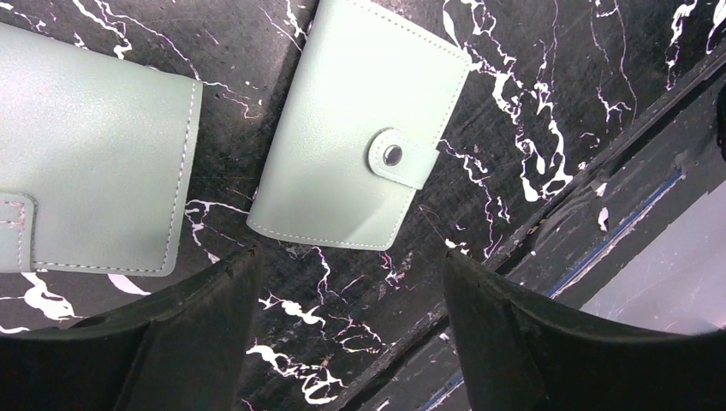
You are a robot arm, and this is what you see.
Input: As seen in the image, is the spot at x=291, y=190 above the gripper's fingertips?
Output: yes
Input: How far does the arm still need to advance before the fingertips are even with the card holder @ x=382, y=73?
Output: approximately 5.8 centimeters
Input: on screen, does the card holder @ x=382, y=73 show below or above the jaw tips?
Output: above
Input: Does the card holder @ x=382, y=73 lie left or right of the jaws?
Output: right
